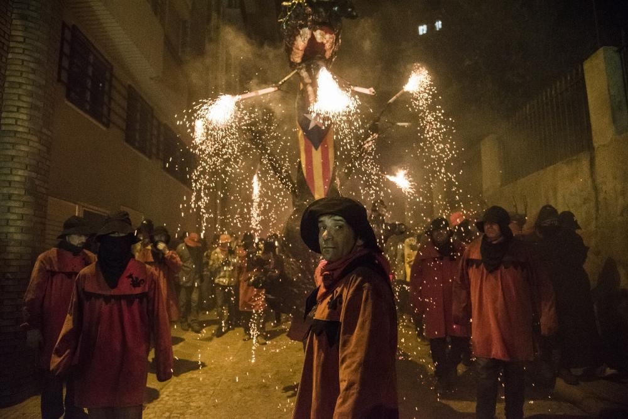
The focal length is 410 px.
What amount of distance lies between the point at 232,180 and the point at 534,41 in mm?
14326

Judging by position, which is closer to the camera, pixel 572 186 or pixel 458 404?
pixel 458 404

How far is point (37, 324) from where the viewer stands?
165 inches

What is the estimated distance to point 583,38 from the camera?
35.2 feet

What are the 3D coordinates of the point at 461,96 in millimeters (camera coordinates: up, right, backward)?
(3990, 5220, -14438)

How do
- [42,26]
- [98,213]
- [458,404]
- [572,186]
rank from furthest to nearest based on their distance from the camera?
[98,213] > [572,186] > [42,26] > [458,404]

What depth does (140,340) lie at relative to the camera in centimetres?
324

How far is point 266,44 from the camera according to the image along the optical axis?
1372cm

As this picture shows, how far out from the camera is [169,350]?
331 cm

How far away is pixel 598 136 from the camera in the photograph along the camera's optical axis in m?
6.64

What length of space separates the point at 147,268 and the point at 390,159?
64.6 ft

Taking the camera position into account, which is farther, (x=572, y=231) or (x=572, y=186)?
(x=572, y=186)

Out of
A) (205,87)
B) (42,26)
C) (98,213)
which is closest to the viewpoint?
(42,26)

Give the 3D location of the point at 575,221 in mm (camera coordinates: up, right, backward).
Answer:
(-172, 3779, -5910)

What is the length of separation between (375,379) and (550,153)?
344 inches

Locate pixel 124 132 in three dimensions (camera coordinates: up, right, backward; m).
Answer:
(2.03, -5.00, -10.77)

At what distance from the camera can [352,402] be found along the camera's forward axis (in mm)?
1762

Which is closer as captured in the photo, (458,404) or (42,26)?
(458,404)

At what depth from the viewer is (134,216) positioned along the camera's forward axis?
11.5m

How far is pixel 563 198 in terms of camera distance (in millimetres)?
7781

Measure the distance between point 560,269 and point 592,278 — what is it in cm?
148

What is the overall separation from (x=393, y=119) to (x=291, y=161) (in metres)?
6.14

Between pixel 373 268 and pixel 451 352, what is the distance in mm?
4106
